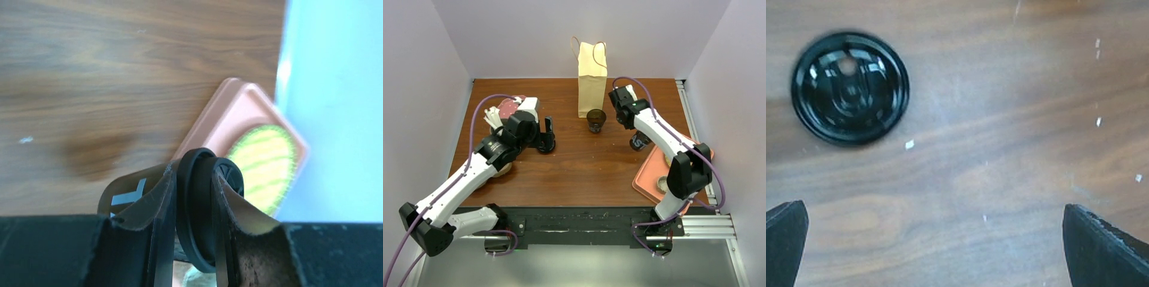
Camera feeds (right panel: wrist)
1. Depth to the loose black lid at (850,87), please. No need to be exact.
14 in
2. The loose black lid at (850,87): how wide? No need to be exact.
3 in
